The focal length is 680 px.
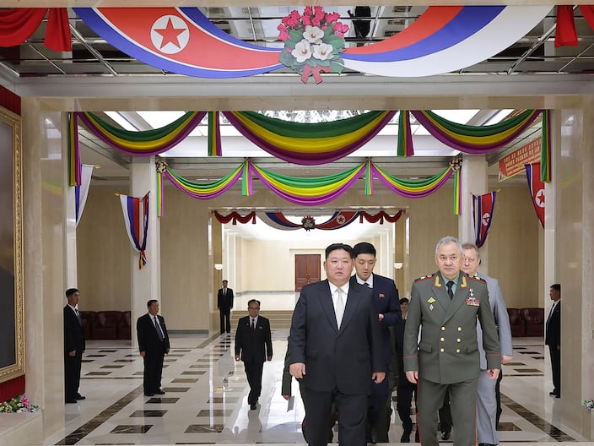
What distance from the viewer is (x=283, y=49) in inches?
174

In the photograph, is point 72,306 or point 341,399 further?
point 72,306

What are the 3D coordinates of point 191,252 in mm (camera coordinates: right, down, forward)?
(-2952, 814, 19104)

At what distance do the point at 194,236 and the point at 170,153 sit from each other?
4928 mm

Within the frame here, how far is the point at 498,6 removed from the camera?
14.2 ft

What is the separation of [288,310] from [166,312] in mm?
8427

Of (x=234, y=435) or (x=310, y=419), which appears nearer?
(x=310, y=419)

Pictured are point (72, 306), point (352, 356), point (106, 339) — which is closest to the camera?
point (352, 356)

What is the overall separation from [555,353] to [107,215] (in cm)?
1394

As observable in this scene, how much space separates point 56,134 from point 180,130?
63.6 inches

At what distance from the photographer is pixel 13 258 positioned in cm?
654

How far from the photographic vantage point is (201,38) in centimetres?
447

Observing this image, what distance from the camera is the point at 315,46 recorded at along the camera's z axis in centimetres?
440

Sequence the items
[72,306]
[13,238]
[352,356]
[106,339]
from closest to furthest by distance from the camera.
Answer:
[352,356] → [13,238] → [72,306] → [106,339]

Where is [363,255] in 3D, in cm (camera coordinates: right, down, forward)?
(51, 25, 518)

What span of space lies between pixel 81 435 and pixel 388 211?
1441 centimetres

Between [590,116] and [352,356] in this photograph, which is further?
[590,116]

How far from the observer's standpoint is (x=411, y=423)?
6796 millimetres

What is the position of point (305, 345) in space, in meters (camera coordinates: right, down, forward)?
(0.06, 0.80, 4.42)

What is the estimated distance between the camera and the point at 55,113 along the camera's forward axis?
24.2 feet

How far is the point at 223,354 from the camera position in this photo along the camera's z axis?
48.1ft

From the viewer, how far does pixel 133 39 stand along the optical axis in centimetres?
442

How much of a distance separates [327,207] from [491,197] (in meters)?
7.08
